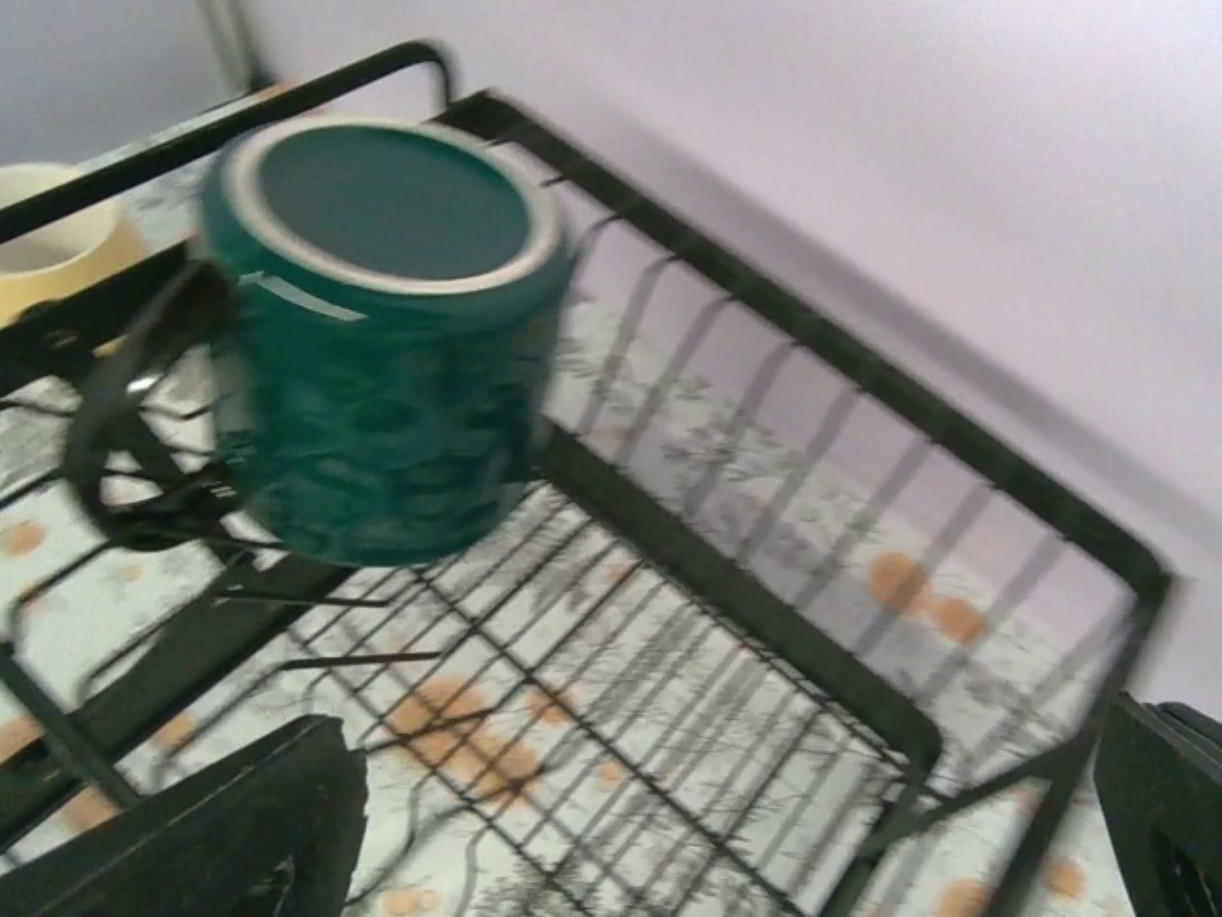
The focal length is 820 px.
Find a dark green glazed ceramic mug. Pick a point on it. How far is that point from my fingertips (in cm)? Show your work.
Where the fingertips would meet: pixel (749, 757), depth ≈ 9.5 cm
Dark green glazed ceramic mug: pixel (373, 287), depth ≈ 16.5 cm
Forward = object depth - fingertip depth = 16.5 - 9.5 = 7.0 cm
Right of the fingertips ≈ -7.5 cm
Down from the fingertips ≈ -7.0 cm
Total distance = sqrt(forward^2 + right^2 + down^2) = sqrt(7.0^2 + (-7.5)^2 + (-7.0)^2) = 12.4 cm
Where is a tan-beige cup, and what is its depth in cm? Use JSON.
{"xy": [52, 262], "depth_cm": 41.2}
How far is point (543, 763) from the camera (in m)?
0.401
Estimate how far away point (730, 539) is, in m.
0.489
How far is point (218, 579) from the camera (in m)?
0.322
